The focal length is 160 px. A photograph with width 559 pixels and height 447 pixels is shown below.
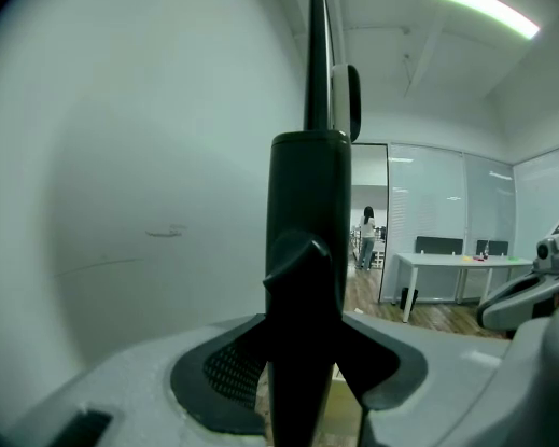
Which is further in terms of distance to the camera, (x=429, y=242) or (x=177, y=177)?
(x=429, y=242)

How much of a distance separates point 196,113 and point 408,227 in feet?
8.073

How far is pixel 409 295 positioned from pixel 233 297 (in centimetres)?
181.8

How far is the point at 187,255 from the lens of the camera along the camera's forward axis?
21.82 inches

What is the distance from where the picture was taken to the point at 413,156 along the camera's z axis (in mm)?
1786

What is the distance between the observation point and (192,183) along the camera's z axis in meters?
0.561

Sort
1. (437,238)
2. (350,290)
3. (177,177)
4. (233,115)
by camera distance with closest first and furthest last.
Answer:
1. (177,177)
2. (233,115)
3. (437,238)
4. (350,290)

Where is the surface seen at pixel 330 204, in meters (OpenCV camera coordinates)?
(0.026, -0.010, 0.081)

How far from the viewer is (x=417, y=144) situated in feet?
5.757

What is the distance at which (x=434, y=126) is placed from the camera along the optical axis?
1.636m

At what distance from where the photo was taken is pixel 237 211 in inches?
31.79

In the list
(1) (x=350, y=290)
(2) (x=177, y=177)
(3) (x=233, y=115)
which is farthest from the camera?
(1) (x=350, y=290)

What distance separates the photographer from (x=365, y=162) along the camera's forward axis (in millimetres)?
2435

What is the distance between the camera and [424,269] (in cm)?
163.8

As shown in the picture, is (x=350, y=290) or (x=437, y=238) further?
(x=350, y=290)

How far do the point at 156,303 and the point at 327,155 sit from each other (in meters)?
0.610

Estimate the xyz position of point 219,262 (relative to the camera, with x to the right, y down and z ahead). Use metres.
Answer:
(-0.273, 0.171, 0.705)

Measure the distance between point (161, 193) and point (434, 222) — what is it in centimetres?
276.2

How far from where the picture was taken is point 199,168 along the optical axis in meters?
0.584

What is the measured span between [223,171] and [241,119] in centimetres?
31.5

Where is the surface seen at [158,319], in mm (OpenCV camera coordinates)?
(-400, 298, 420)

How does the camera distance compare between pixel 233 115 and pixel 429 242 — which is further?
pixel 429 242

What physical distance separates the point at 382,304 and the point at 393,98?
3.158 meters
